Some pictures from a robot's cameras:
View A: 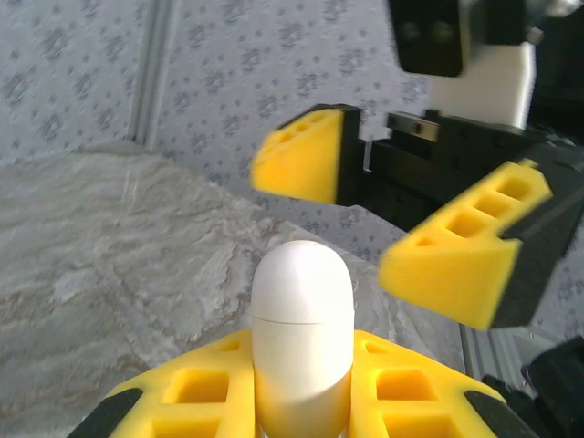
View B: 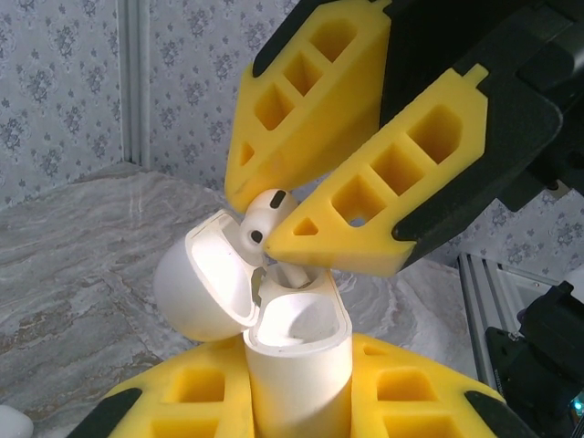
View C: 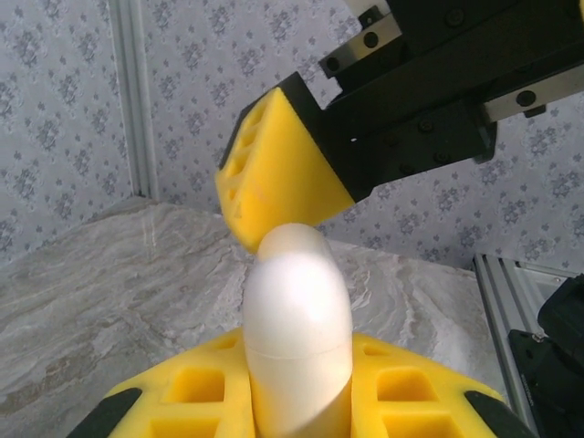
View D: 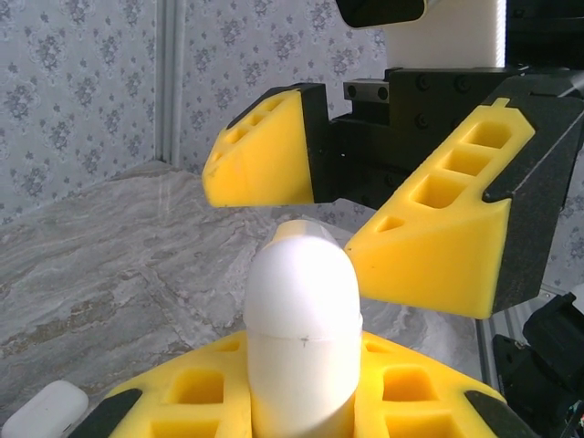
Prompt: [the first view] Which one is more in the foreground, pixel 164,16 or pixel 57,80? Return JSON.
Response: {"answer": "pixel 57,80"}

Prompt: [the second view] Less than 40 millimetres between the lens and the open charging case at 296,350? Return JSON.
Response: {"answer": false}

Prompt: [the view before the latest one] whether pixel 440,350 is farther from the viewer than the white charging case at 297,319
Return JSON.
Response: {"answer": true}

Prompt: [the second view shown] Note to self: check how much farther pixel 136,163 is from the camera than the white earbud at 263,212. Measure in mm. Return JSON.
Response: {"answer_mm": 715}

